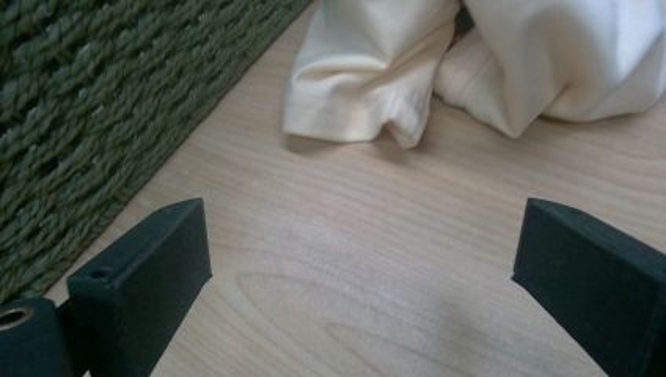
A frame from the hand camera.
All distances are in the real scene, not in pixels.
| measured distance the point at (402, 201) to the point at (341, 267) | 0.040 m. |
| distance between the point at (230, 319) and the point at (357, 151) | 0.091 m. |
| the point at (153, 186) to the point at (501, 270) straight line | 0.155 m. |
